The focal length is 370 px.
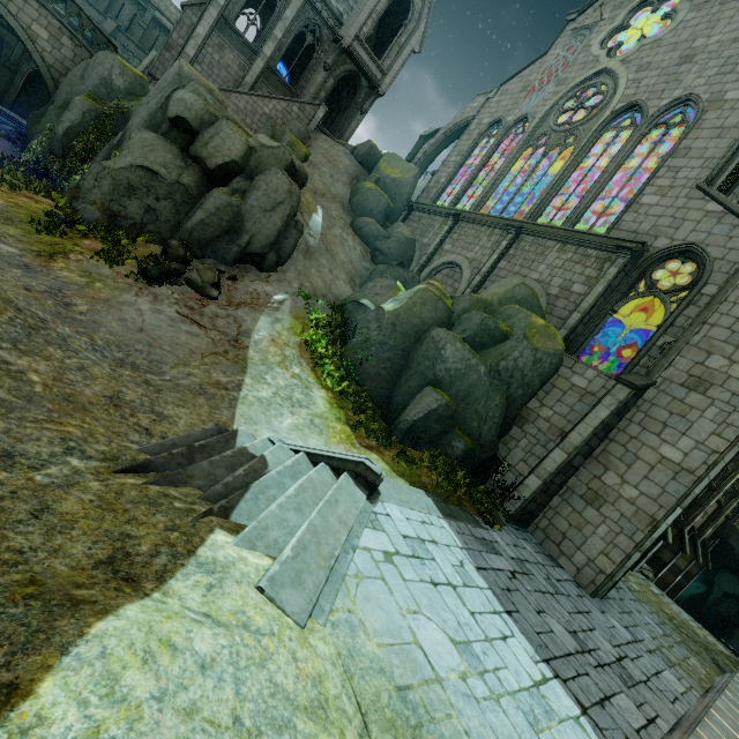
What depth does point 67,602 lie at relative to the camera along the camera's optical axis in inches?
92.3

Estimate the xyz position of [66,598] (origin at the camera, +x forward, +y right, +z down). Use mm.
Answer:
(2387, -1958, 1481)

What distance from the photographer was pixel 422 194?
26.8m

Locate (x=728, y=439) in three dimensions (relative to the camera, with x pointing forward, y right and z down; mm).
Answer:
(10211, 9908, 1931)

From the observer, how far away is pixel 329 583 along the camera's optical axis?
4359 mm

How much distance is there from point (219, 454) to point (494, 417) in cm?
899

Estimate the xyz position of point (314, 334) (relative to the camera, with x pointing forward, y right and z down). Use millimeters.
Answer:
(14008, -2079, -1335)

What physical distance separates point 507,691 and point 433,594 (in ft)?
4.52

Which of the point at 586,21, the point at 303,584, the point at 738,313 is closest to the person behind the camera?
the point at 303,584

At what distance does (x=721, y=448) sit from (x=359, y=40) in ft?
102

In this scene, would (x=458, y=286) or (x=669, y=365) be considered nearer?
(x=669, y=365)

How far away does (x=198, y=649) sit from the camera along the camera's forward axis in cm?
243

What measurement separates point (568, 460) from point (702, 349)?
5.33 metres

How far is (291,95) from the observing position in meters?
26.4

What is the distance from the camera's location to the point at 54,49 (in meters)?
18.6

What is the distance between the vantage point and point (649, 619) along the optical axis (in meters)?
12.9

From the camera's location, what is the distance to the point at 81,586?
2.63 m

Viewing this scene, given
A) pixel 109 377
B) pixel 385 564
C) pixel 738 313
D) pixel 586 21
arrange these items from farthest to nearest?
pixel 586 21 → pixel 738 313 → pixel 109 377 → pixel 385 564

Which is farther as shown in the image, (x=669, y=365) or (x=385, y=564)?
(x=669, y=365)

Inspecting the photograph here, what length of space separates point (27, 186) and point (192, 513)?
1595 cm

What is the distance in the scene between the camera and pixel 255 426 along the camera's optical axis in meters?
8.66

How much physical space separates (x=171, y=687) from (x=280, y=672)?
94cm

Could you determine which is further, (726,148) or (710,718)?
(726,148)
